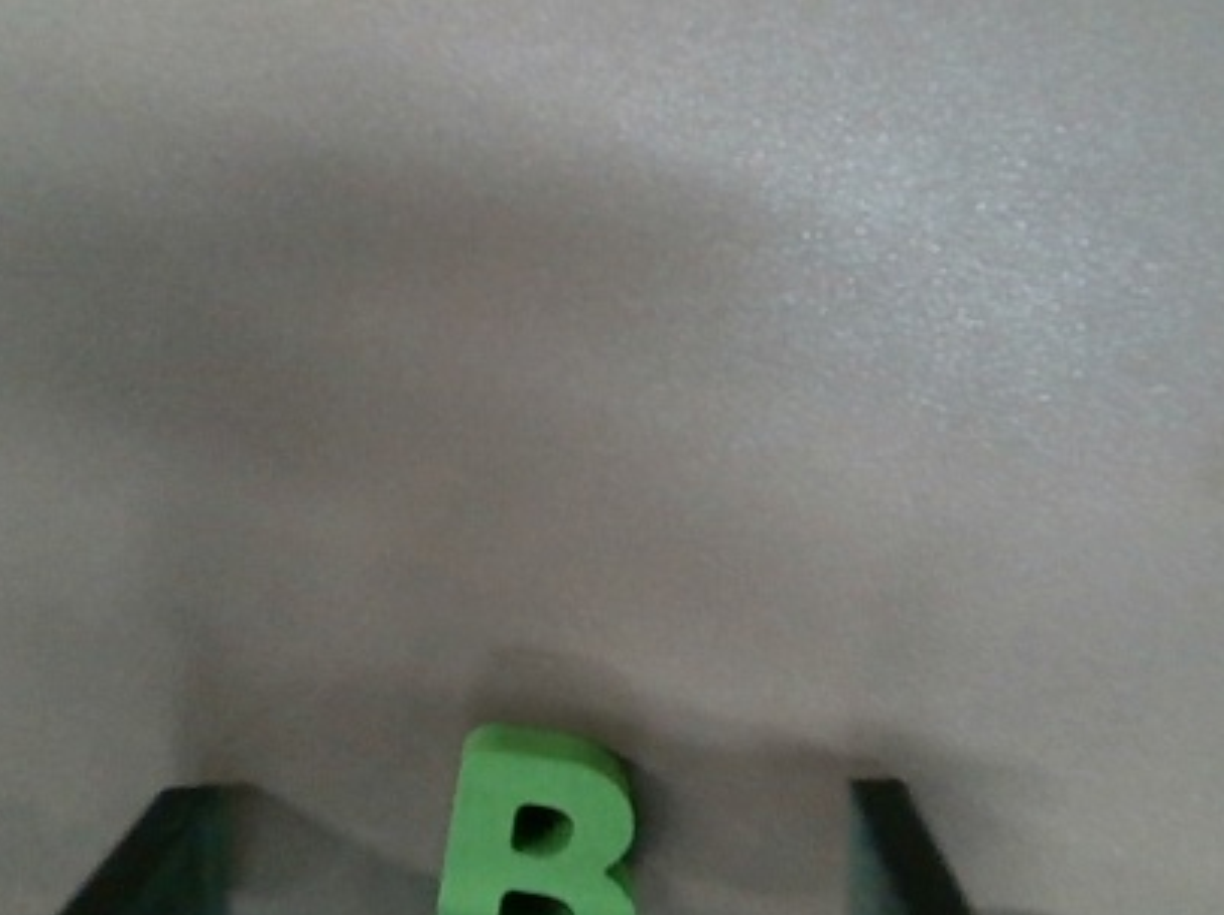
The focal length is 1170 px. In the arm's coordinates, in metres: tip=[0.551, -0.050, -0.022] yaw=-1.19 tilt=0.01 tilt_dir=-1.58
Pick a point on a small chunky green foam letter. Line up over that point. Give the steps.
Small chunky green foam letter: pixel (536, 904)
Where the gripper would land: (536, 814)
Offset right in the picture: about 0.000 m
Offset up in the picture: about -0.004 m
Picture right, in the arm's axes = (cos(yaw), sin(yaw)) = (cos(-1.19), sin(-1.19)) = (0.372, -0.928)
Picture up, in the arm's axes = (-sin(yaw), cos(yaw)) = (0.928, 0.372)
Move = offset right * picture right + offset up * picture up = 0.000 * (0.372, -0.928) + (-0.004) * (0.928, 0.372) = (-0.004, -0.001) m
Goal = tip + move = (0.551, -0.050) + (-0.004, -0.001) = (0.547, -0.051) m
Length of the move = sqrt((-0.004)^2 + (-0.001)^2) = 0.004 m
Already lined up (within 0.02 m)? 0.004 < 0.02, so yes
